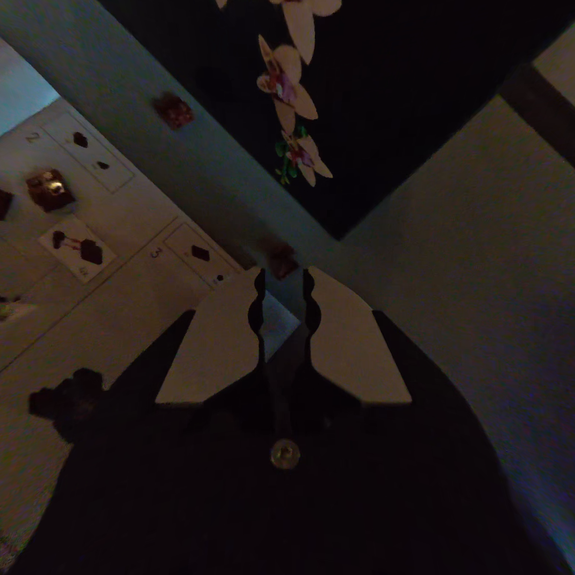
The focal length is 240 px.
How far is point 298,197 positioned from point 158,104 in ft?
0.35

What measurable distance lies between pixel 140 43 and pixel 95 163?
8.7 centimetres

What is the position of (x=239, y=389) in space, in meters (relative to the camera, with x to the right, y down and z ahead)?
(-0.013, 0.029, 0.067)

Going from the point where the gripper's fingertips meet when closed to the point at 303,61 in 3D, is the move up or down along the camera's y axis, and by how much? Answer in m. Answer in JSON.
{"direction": "up", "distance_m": 0.064}

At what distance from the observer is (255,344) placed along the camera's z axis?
7.9 cm

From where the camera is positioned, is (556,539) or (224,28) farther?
(556,539)

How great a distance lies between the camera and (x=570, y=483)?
0.15 meters

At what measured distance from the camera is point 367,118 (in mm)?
77

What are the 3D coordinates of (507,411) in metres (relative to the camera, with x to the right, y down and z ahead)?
(0.143, 0.081, 0.157)

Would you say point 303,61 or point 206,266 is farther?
point 206,266

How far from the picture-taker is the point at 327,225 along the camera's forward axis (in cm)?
15.0

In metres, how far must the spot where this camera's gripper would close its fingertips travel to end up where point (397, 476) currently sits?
0.11

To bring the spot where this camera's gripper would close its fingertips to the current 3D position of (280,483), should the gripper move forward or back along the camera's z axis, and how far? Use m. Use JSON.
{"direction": "back", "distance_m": 0.098}

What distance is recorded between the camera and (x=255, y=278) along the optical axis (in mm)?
113

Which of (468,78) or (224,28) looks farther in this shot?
(224,28)

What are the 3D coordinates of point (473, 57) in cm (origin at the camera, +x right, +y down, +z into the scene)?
(3.9, -4.8, 5.0)

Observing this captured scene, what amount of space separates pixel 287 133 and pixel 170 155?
83 mm

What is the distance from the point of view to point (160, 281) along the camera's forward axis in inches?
5.46

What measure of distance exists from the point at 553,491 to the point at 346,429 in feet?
0.68

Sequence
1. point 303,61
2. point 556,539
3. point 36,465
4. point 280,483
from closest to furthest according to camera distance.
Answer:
point 280,483, point 303,61, point 36,465, point 556,539

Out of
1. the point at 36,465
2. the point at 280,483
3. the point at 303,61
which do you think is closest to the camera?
the point at 280,483

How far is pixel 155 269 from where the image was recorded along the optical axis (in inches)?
5.48

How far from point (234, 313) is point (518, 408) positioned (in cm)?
19.6

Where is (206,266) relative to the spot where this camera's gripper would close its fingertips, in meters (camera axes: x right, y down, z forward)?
(-0.047, -0.002, 0.000)

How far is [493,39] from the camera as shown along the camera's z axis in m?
0.05

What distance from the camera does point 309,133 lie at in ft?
0.33

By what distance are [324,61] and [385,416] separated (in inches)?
4.06
